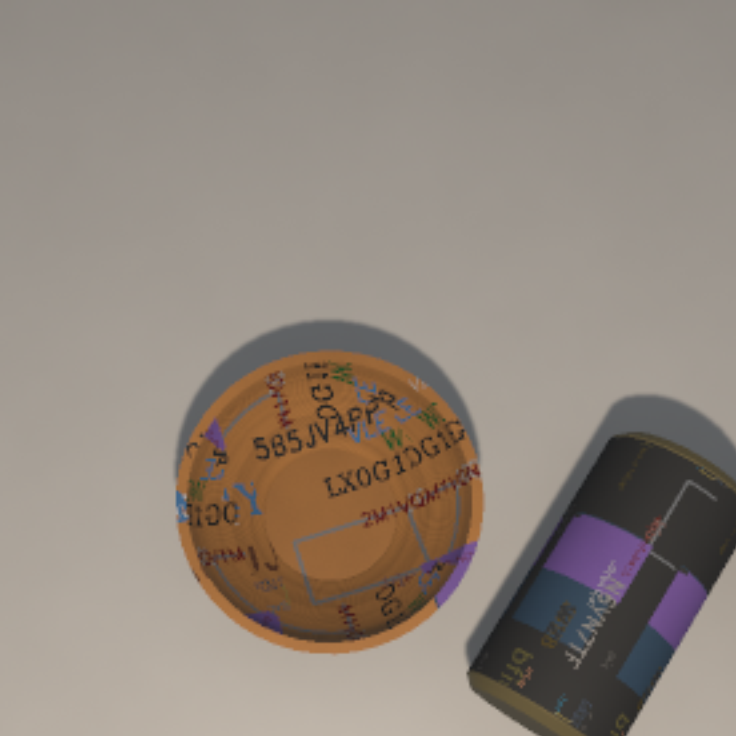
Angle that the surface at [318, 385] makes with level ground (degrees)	56
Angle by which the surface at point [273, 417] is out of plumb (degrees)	40
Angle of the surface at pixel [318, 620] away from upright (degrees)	38
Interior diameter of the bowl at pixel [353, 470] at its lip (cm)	12
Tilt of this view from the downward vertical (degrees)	16
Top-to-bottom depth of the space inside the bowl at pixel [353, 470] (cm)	4
